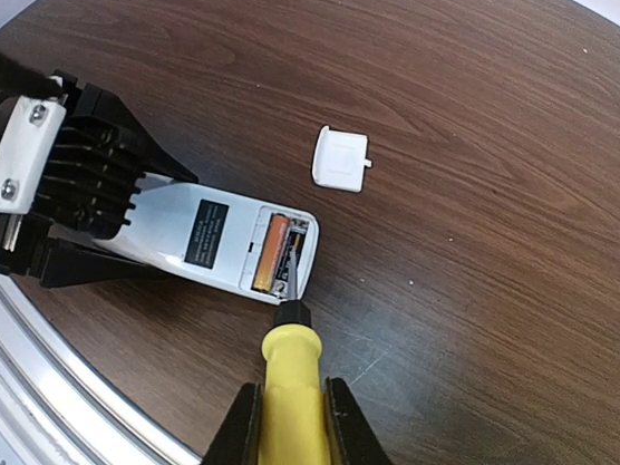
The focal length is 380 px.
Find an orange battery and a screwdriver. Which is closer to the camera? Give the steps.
Orange battery: at (277, 233), depth ≈ 20.8 cm
Screwdriver: at (294, 439), depth ≈ 7.0 cm
Depths: 7.0 < 20.8
Closer: screwdriver
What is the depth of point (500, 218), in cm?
24.1
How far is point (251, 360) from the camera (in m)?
0.202
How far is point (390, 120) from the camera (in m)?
0.289
